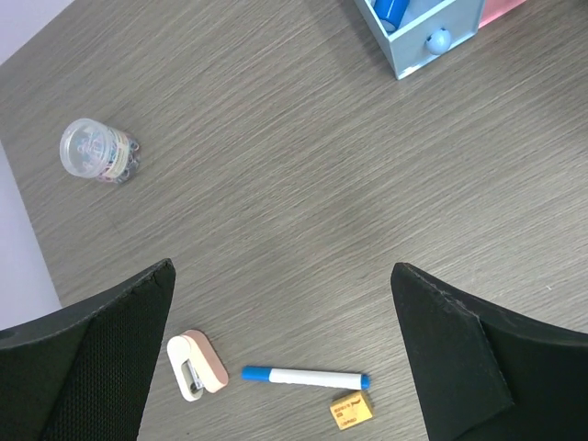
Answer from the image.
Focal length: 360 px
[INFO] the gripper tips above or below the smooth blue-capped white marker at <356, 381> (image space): above
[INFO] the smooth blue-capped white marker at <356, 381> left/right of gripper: right
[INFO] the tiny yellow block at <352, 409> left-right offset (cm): right by 5
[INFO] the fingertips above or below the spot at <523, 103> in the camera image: below
